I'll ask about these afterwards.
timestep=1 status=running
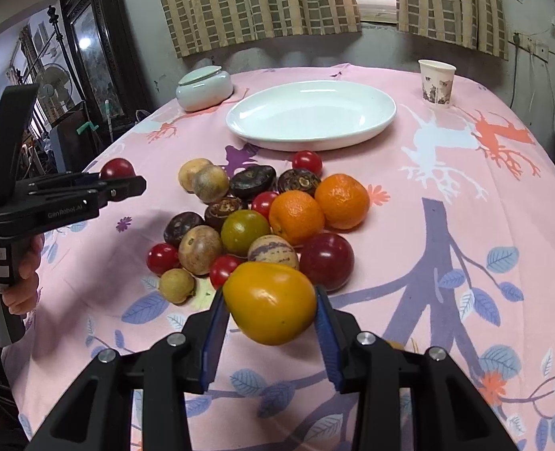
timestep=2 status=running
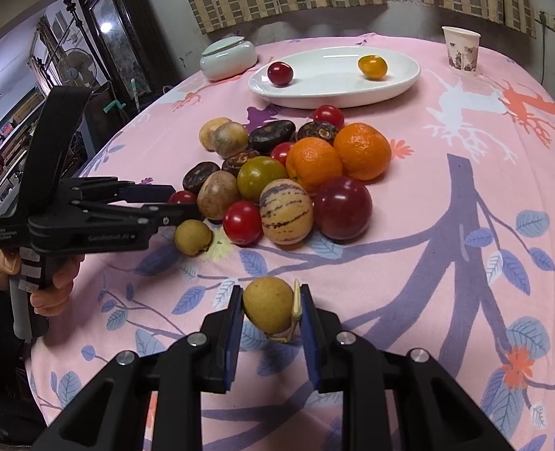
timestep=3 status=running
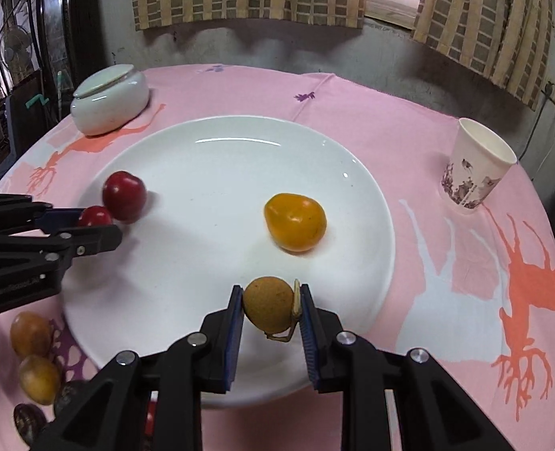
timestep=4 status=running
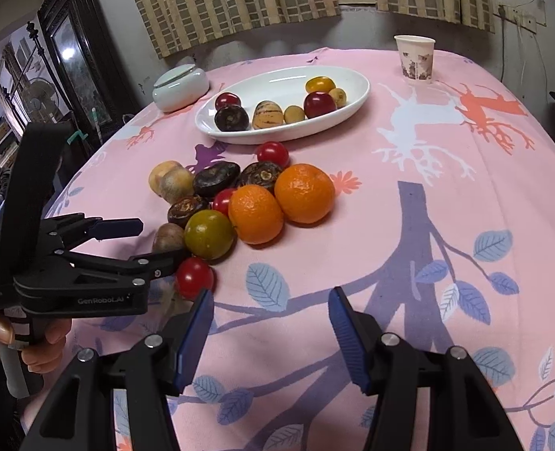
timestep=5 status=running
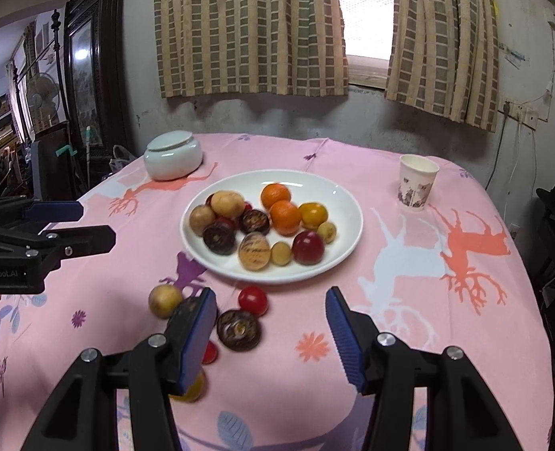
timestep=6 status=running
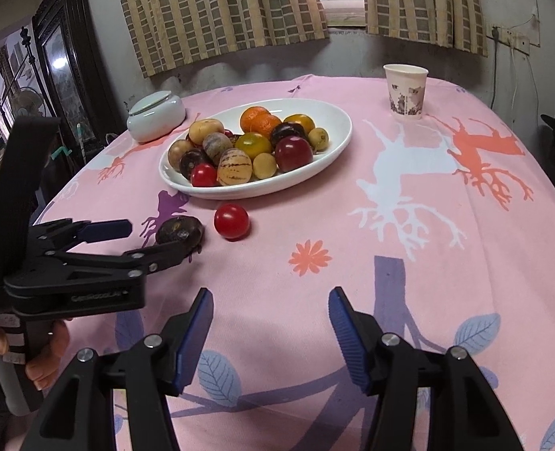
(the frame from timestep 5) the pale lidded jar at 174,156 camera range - 0.470 metres.
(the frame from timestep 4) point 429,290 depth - 0.135 metres.
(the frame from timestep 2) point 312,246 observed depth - 0.165 metres.
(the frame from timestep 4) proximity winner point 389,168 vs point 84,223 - Point 84,223.
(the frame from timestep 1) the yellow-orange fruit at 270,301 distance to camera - 0.097 metres.
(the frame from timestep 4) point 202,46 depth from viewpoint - 0.963 metres.
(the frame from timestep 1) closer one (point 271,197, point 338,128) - Point 271,197.
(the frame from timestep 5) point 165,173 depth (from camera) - 0.483 metres.
